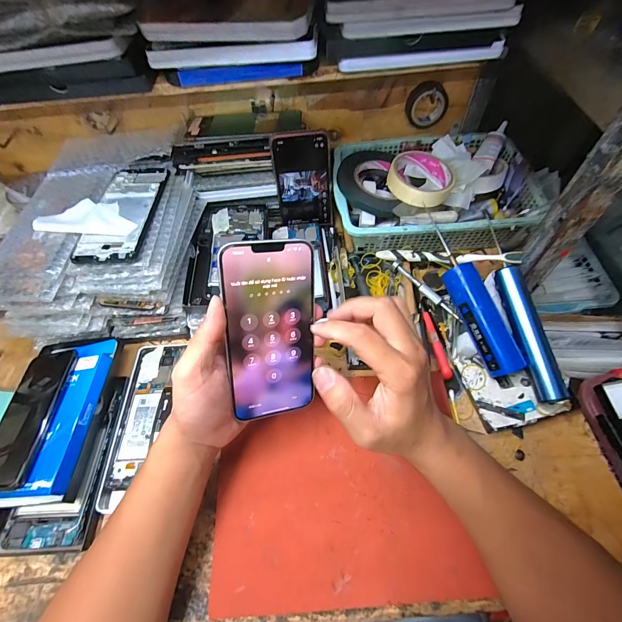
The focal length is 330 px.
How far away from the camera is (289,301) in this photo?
0.279m

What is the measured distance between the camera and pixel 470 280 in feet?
1.258

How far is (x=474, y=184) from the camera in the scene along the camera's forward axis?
0.457m

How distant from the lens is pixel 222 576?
30.0 centimetres

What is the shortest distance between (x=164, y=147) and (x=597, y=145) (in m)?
0.459

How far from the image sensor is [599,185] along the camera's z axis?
27.8cm

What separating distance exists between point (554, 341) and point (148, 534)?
22.20 inches

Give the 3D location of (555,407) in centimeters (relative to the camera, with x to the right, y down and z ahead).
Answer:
(26.3, 10.3, 35.4)

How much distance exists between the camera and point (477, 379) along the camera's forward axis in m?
0.383

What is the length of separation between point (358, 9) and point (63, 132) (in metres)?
0.431

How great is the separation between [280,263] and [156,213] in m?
0.210

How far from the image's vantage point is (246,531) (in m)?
0.318

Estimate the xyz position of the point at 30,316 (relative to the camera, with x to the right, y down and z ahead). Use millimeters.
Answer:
(-320, 6, 379)

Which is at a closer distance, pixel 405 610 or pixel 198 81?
pixel 405 610

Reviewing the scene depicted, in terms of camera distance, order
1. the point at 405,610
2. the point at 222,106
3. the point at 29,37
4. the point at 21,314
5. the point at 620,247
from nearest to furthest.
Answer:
the point at 405,610
the point at 29,37
the point at 21,314
the point at 222,106
the point at 620,247

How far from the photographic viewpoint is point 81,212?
382 mm

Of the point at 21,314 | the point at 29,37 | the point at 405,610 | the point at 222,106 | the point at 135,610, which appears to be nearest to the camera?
the point at 135,610

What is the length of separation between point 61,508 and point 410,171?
0.568 m

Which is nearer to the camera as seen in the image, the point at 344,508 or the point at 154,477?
the point at 154,477

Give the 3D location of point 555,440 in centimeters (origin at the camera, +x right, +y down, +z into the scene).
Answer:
(25.4, 13.5, 34.4)

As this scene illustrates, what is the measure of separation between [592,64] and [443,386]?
13.38 inches

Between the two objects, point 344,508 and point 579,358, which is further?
point 579,358

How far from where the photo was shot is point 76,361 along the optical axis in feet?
1.220
